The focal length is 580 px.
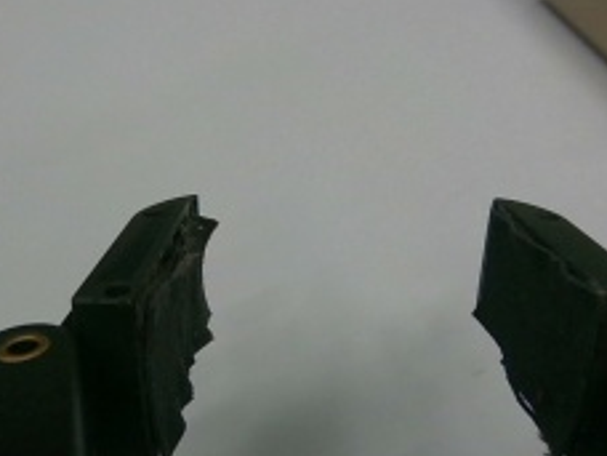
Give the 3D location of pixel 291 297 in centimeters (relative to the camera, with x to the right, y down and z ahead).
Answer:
(-0.4, 2.1, 17.7)

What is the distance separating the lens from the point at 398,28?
0.897ft

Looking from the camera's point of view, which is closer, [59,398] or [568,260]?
[59,398]

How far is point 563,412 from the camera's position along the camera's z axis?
0.08 meters

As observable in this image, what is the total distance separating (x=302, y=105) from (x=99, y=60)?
0.10 metres

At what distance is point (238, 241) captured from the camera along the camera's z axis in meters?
0.19

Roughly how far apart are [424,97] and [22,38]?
0.20 metres

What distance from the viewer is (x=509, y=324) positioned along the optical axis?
96 mm

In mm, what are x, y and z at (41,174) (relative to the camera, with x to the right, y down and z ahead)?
(-100, -20, 218)

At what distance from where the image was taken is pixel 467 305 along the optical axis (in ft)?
0.56

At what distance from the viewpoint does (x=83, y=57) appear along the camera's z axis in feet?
0.89

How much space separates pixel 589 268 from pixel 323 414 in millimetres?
91

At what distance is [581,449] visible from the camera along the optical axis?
0.08 m

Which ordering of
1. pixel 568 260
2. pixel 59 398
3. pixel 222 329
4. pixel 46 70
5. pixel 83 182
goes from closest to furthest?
1. pixel 59 398
2. pixel 568 260
3. pixel 222 329
4. pixel 83 182
5. pixel 46 70

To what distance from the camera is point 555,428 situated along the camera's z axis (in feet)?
0.27

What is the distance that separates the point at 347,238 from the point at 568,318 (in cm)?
11.3

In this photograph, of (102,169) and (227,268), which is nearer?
(227,268)

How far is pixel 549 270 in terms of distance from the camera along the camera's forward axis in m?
0.08

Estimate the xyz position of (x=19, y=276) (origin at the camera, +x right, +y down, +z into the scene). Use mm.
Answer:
(-93, 16, 187)

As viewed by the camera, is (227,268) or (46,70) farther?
(46,70)

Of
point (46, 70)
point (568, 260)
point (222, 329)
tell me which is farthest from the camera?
point (46, 70)

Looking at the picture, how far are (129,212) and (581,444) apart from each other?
0.16 m

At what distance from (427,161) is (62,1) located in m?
0.22
